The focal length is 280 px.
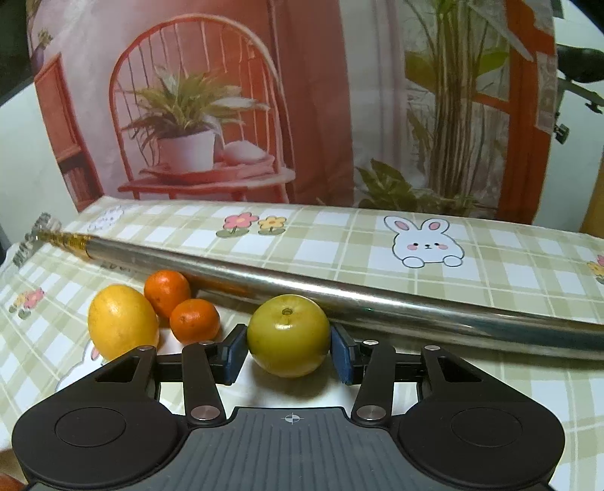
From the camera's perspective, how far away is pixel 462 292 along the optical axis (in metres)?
0.193

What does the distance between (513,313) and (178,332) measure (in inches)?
8.84

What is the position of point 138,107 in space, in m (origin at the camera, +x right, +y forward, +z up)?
(-0.323, 0.469, 0.334)

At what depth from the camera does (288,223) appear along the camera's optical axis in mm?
303

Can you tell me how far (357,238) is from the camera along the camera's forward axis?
0.879 feet

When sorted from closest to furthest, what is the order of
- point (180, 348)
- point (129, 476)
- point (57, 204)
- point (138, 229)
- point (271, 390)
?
1. point (129, 476)
2. point (271, 390)
3. point (180, 348)
4. point (138, 229)
5. point (57, 204)

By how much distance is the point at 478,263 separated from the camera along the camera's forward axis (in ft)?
0.703

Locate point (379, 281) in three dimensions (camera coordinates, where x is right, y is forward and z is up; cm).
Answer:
(7.1, 21.7, -1.4)

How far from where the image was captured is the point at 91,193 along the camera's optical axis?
25.62 inches

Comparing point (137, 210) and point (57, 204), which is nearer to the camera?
point (137, 210)

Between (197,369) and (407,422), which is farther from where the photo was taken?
(197,369)

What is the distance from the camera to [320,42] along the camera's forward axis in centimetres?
33.9

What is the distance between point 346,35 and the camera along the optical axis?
1.057 feet

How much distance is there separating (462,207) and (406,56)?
0.283m

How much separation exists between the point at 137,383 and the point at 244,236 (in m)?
0.241

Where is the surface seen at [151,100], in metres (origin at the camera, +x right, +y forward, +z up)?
(-0.284, 0.457, 0.336)

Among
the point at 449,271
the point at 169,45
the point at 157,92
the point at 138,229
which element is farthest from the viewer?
the point at 157,92

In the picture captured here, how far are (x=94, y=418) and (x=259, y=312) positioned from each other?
0.321ft

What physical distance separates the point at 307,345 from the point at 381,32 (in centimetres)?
44.9

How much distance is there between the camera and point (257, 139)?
48.4 cm

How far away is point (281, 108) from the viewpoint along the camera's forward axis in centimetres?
43.5

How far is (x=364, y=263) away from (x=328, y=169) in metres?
0.308

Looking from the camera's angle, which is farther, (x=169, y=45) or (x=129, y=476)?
(x=169, y=45)
